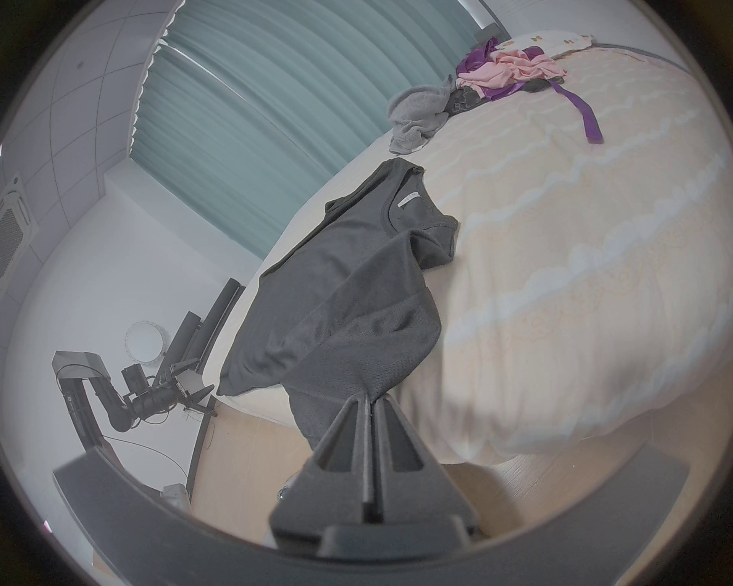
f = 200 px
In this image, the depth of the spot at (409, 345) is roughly 5 inches.
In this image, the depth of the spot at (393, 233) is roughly 9 inches.
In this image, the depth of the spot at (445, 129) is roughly 13 inches.
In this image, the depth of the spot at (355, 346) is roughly 6 inches.
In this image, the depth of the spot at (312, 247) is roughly 17 inches.
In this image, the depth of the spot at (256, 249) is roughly 97 inches.
